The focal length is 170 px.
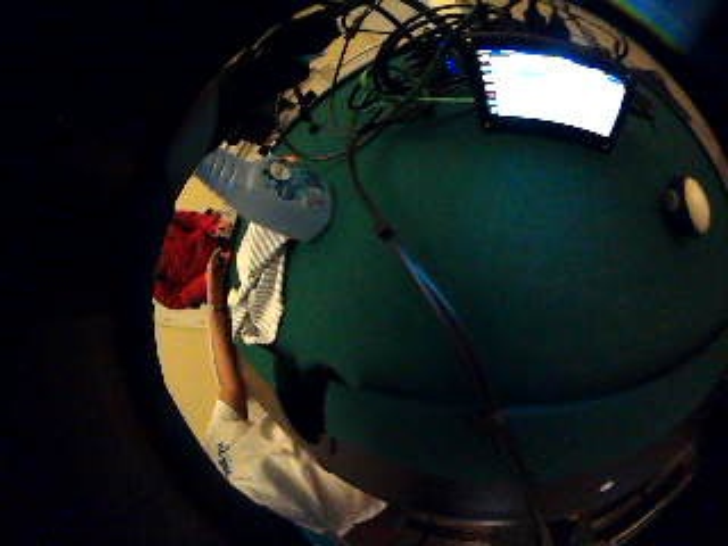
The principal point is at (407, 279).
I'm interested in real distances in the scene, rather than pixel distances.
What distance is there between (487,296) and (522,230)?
53 millimetres

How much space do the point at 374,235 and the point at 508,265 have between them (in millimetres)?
126

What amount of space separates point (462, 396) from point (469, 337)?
4.8cm

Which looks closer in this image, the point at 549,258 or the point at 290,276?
the point at 549,258

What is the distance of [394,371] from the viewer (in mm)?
138

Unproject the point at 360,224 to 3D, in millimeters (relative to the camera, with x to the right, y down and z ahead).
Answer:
(-52, -61, 184)

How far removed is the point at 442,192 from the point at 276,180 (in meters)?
0.175

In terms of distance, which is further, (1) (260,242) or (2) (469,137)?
(1) (260,242)

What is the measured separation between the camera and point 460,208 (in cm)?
12.9

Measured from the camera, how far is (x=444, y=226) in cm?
13.4

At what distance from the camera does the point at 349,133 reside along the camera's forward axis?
0.813 ft

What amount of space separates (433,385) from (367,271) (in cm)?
11.8

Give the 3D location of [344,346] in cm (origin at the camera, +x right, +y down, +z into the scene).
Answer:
(-6.6, 7.2, 16.9)

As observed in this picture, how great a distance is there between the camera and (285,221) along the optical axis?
0.169 metres

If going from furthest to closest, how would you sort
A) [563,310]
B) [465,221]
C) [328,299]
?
[328,299]
[465,221]
[563,310]

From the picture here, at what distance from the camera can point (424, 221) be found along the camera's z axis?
14.4cm

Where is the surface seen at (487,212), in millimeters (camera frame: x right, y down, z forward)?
(61, -51, 118)

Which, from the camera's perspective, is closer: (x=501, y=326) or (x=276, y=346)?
(x=501, y=326)

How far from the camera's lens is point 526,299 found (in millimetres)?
98

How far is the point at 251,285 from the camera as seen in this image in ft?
0.745

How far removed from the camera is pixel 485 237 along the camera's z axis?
0.117 metres

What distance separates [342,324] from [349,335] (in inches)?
0.60

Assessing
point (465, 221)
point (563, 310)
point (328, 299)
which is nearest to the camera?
point (563, 310)
